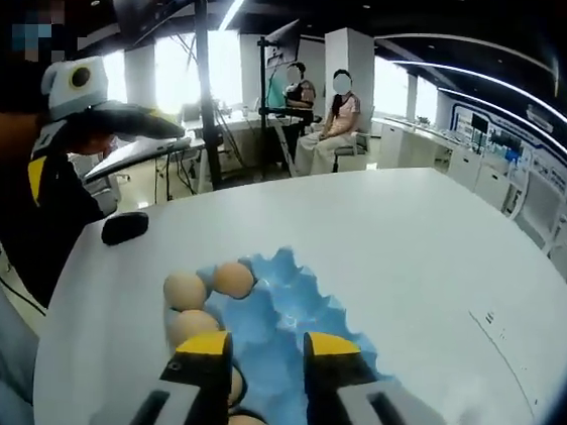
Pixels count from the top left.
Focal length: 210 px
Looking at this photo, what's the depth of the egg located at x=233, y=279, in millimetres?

184 mm

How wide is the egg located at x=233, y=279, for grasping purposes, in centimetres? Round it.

4 cm

